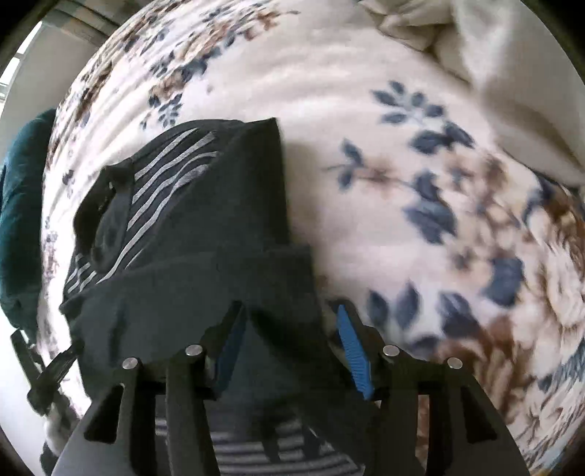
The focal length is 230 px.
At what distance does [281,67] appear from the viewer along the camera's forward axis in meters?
0.12

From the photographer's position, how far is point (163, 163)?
0.15 metres

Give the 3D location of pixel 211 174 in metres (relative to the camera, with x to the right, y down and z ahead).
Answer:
(-0.049, -0.045, 0.126)

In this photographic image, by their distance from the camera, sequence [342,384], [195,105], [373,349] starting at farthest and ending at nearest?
[195,105] → [342,384] → [373,349]

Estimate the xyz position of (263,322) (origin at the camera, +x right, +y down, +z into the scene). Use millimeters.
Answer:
(-14, 38, 112)

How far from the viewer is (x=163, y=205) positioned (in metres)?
0.15

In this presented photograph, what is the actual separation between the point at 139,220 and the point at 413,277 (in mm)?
197

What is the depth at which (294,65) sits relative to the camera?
11.8 cm

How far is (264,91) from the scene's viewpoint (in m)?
0.12

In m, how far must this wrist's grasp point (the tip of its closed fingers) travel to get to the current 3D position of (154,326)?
0.10

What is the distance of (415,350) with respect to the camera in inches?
4.03

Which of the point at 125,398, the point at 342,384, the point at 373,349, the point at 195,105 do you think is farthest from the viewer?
the point at 195,105

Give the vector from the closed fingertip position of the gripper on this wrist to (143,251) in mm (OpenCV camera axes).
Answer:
(-111, -34, 12)

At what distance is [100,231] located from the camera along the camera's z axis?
164mm

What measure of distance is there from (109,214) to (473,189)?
286 millimetres

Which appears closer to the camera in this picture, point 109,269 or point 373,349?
point 373,349

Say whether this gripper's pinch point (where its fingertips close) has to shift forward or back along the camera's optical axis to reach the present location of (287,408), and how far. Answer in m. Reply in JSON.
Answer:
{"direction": "back", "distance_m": 0.027}

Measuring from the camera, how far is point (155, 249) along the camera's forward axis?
0.14 meters

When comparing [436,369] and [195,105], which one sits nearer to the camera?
[436,369]

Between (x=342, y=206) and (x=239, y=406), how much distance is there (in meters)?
0.13

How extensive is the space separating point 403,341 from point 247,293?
0.09 m

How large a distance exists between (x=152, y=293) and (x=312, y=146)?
0.460ft

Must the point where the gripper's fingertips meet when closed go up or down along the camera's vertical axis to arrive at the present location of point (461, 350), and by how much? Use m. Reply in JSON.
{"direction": "down", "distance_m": 0.024}

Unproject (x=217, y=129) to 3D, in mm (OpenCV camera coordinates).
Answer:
(-52, -83, 136)

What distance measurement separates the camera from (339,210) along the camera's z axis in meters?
0.11

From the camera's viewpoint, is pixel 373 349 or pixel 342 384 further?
pixel 342 384

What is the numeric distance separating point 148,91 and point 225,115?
0.13 meters
